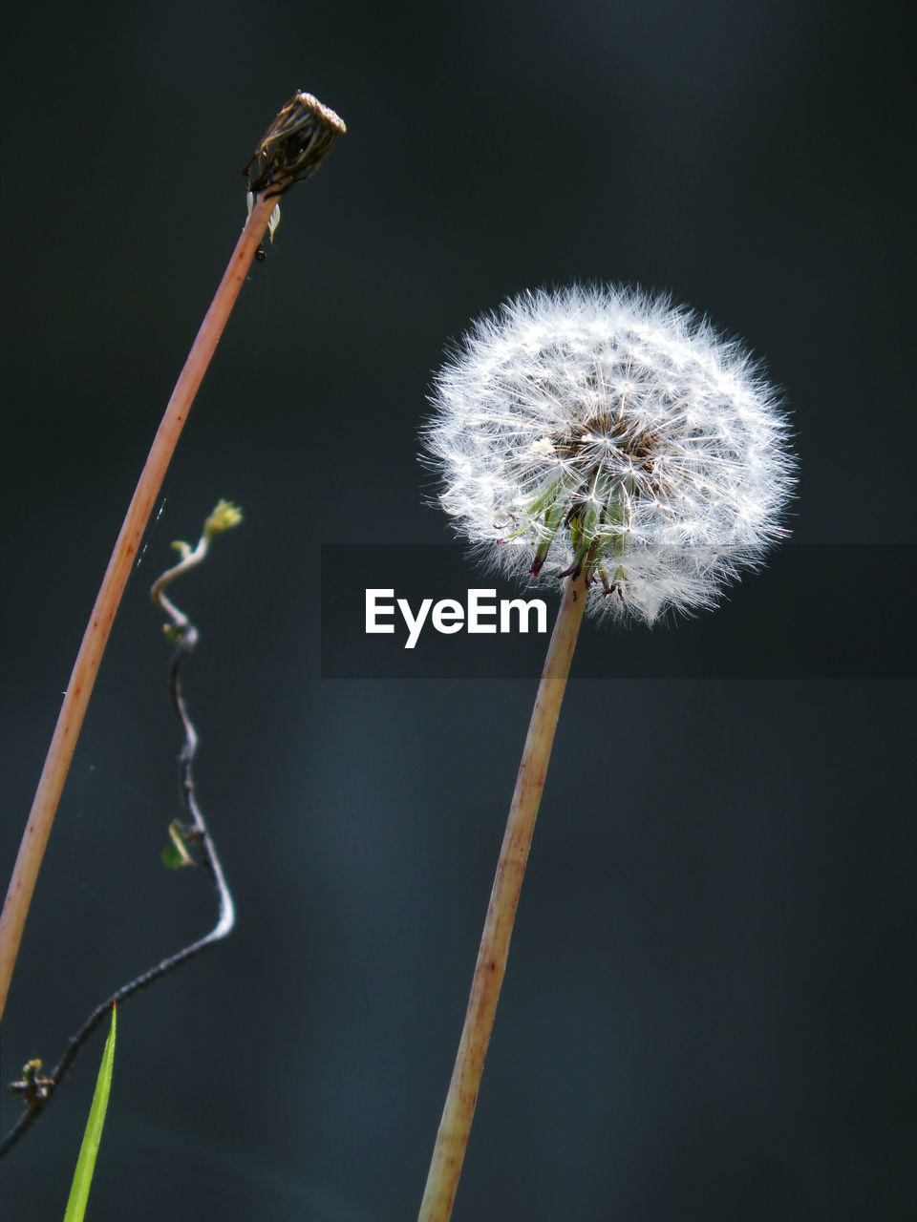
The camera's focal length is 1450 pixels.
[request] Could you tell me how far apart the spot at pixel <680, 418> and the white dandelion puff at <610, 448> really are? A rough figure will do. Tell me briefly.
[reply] About 12 mm, straight-line.
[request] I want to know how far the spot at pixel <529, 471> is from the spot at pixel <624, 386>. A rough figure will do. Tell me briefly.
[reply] Around 15 mm, point to point.
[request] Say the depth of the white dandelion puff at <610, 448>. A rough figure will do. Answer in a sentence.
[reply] The camera is 162 mm from the white dandelion puff at <610, 448>.
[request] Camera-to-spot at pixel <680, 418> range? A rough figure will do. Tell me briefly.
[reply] Maybe 168 mm.
